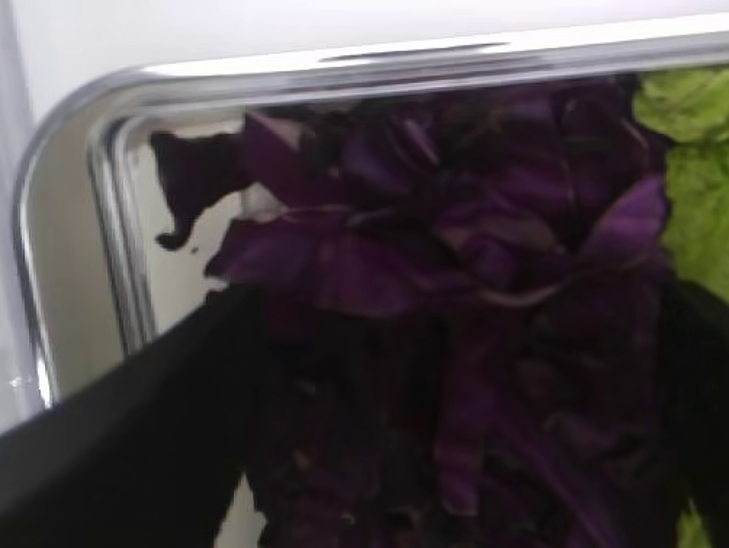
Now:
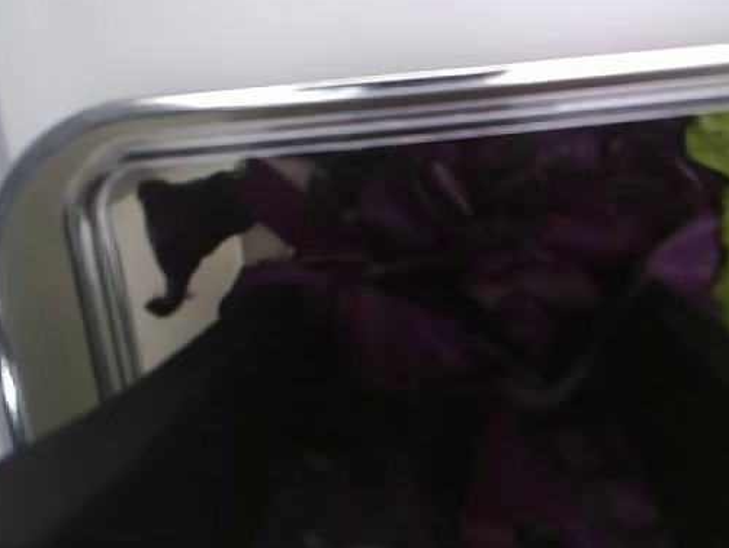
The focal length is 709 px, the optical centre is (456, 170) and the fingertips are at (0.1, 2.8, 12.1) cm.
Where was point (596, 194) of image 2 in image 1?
[551, 149]
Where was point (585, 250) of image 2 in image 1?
[543, 201]
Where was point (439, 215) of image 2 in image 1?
[412, 168]
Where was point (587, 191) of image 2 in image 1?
[543, 147]
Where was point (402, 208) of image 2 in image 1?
[380, 162]
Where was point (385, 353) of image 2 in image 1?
[364, 292]
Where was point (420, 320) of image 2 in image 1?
[395, 261]
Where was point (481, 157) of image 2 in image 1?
[449, 116]
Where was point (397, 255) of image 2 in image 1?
[375, 205]
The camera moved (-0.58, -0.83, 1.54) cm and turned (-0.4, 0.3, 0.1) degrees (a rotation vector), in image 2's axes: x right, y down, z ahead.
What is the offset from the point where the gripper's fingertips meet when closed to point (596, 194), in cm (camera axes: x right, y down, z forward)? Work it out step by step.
Same point in image 1: (551, 149)
Lens distortion: small
Without the rotation = (551, 149) rotated by (0.4, -0.3, -0.1) degrees = (547, 144)
Disparity in y = 144 - 194 = -50 px
Pixels from centre = 144 - 170 = -26 px
Depth = (focal length * move down - pixels from centre * move ahead) / disparity = (709 * (-0.83) - (-26) * 1.54) / (-50) = (-588.47 - (-40.04)) / (-50) = -548.43 / (-50) = 11.0 cm
Right of the camera = (x - centre x) * depth / focal length = (596 - 456) * 11.0 / 709 = 2.2 cm
Down from the camera = (y - centre y) * depth / focal length = (194 - 170) * 11.0 / 709 = 0.4 cm
From the fingertips = (right, down, depth) - fingertips = (2.2, 0.4, 11.0) - (0.1, 2.8, 12.1) = (2.1, -2.4, -1.1) cm
Between the fingers? no
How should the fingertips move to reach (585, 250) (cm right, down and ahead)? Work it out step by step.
Same point in image 1: (543, 201)
Lens distortion: small
Without the rotation = (543, 201) rotated by (0.4, -0.3, -0.1) degrees = (539, 196)
Disparity in y = 196 - 250 = -54 px
Pixels from centre = 196 - 170 = 26 px
Depth = (focal length * move down - pixels from centre * move ahead) / disparity = (709 * (-0.83) - 26 * 1.54) / (-54) = (-588.47 - 40.04) / (-54) = -628.51 / (-54) = 11.6 cm
Right of the camera = (x - centre x) * depth / focal length = (585 - 456) * 11.6 / 709 = 2.1 cm
Down from the camera = (y - centre y) * depth / focal length = (250 - 170) * 11.6 / 709 = 1.3 cm
From the fingertips = (right, down, depth) - fingertips = (2.1, 1.3, 11.6) - (0.1, 2.8, 12.1) = (2.0, -1.5, -0.5) cm
Between the fingers? maybe
